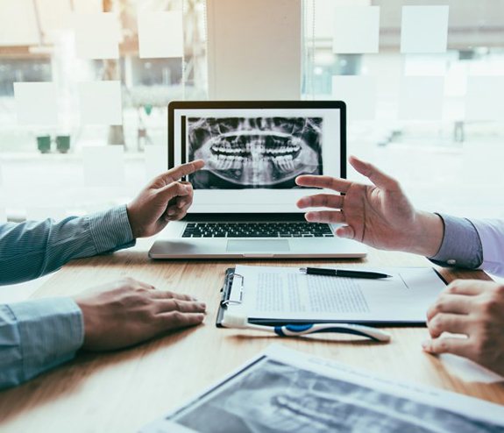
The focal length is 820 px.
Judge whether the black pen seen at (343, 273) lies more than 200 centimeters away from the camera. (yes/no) no
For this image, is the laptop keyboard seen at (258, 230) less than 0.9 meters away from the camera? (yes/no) no
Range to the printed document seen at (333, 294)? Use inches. approx. 43.8 inches
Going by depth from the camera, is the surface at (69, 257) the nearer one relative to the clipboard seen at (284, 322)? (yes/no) no
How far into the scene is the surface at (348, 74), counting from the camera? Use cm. approx. 164.9 centimeters
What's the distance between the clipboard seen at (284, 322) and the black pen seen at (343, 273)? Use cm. approx. 18.2 centimeters
